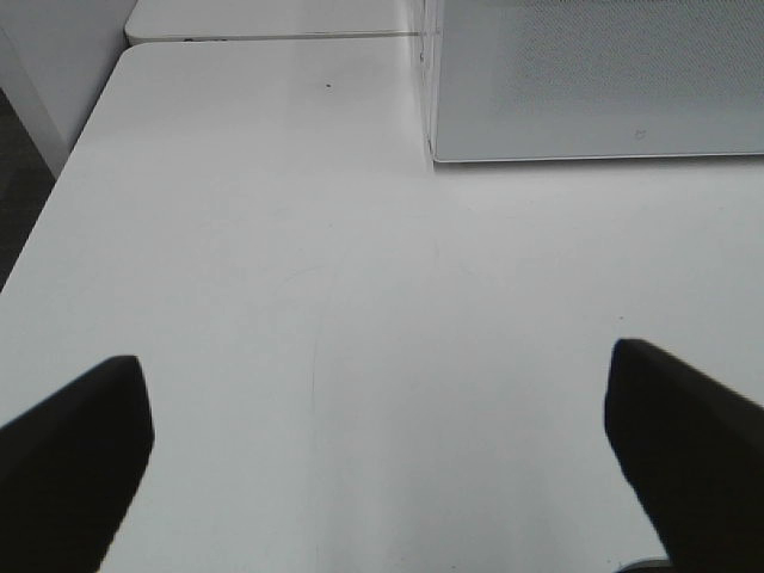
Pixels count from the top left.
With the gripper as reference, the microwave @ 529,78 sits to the right.
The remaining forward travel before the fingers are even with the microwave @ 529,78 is 0.377 m.
